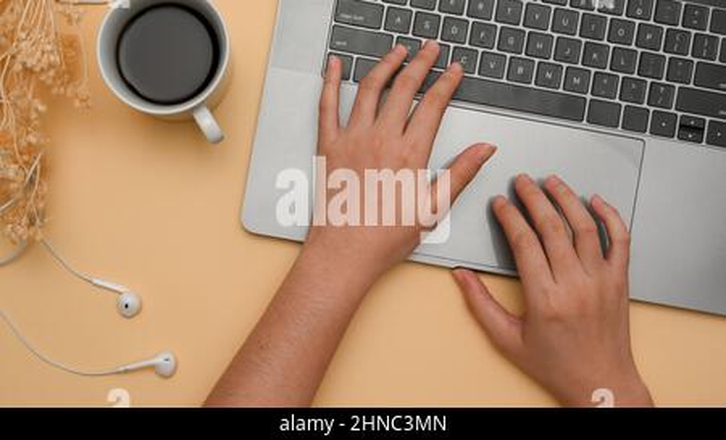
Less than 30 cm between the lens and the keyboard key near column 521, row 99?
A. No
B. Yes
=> A.
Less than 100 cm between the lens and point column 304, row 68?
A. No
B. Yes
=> B.
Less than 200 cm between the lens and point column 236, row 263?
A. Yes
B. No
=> A.
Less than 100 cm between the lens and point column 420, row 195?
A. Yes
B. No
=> A.
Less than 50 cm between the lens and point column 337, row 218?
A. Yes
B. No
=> B.
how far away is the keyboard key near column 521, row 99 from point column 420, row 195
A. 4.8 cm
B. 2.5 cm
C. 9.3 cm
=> C.
